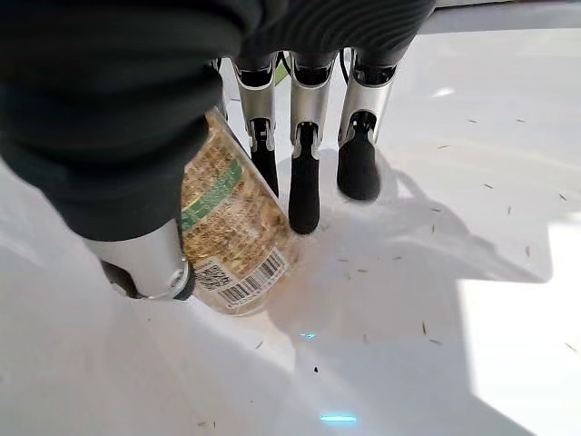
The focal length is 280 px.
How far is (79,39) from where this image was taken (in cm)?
4.2

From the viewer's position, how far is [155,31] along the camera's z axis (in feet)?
0.14

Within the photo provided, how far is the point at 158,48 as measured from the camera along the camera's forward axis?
0.142ft

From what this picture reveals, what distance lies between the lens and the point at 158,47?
0.04 metres

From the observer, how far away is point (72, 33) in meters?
0.04

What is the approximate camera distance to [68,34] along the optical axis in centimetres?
4.0

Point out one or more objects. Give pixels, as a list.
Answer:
- bottle (227,227)
